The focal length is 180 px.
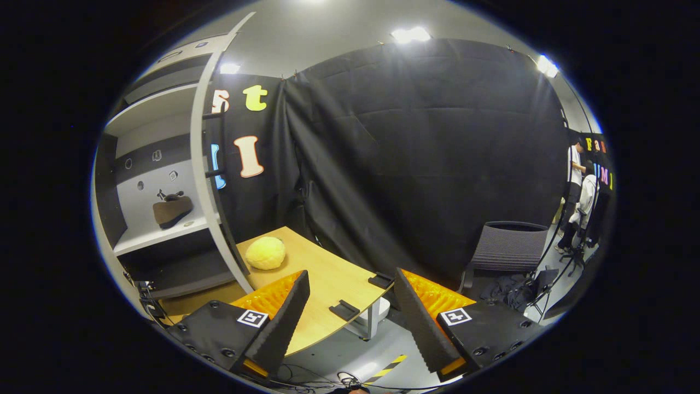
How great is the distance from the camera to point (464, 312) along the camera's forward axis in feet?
0.192

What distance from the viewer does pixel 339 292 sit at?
53.9 centimetres

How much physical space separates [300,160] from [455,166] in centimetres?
97.8

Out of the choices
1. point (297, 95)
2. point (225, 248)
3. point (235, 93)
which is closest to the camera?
point (225, 248)

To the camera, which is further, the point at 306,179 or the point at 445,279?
the point at 306,179

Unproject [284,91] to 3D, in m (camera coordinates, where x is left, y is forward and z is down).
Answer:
(0.543, 1.087, -1.016)

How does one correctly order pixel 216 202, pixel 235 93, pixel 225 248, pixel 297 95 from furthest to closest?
1. pixel 297 95
2. pixel 235 93
3. pixel 216 202
4. pixel 225 248

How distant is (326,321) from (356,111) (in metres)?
1.063

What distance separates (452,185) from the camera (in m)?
0.689

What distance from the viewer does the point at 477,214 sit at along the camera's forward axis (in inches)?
25.65

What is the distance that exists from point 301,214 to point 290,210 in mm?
85

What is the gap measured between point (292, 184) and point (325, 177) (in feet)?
0.970

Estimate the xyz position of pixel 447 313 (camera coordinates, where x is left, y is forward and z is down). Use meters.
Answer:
(-0.051, 0.062, 0.067)

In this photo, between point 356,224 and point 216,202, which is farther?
point 356,224

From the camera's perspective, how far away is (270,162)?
1.130m

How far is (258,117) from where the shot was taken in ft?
3.234

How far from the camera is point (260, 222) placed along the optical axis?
108.5 cm

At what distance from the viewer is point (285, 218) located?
124.1cm

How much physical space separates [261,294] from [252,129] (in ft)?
4.032

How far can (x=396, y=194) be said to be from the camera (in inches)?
33.56

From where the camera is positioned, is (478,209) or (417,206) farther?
(417,206)

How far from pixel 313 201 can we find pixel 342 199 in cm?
27.7

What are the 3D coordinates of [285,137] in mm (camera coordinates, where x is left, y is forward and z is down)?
(482, 1138, -532)
